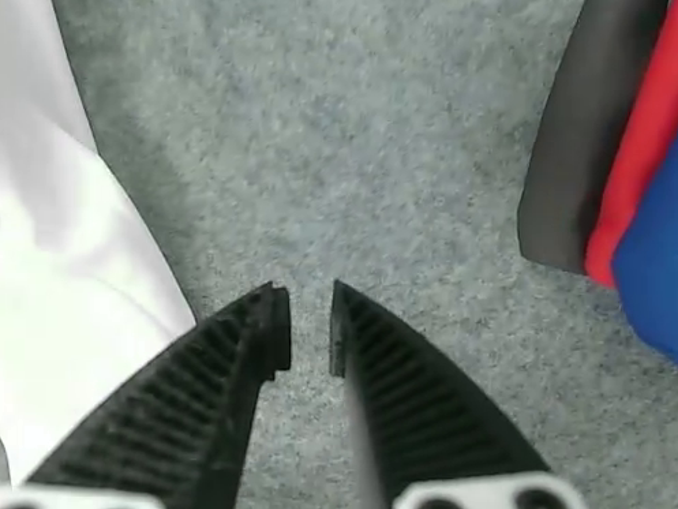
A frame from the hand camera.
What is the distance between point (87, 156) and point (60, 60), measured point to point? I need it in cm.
3.0 centimetres
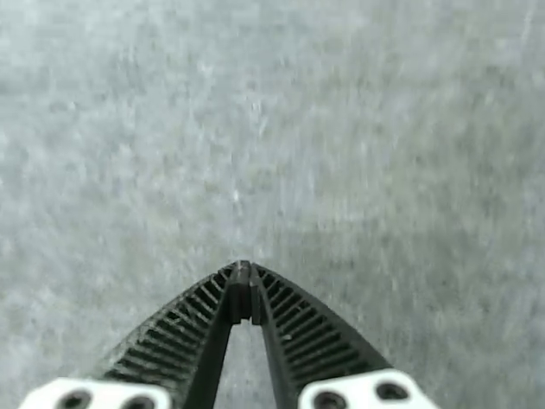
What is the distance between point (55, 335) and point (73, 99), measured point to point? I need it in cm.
10.2 centimetres
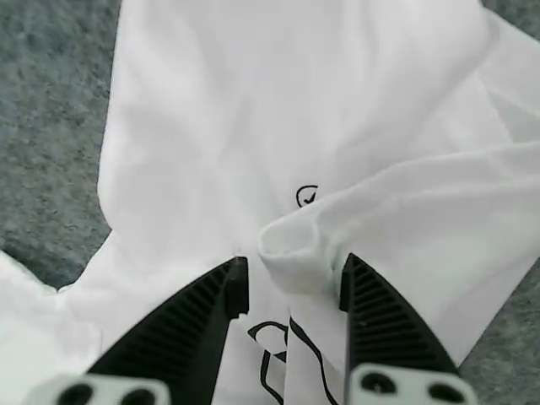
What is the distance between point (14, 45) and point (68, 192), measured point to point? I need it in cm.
5.5 centimetres
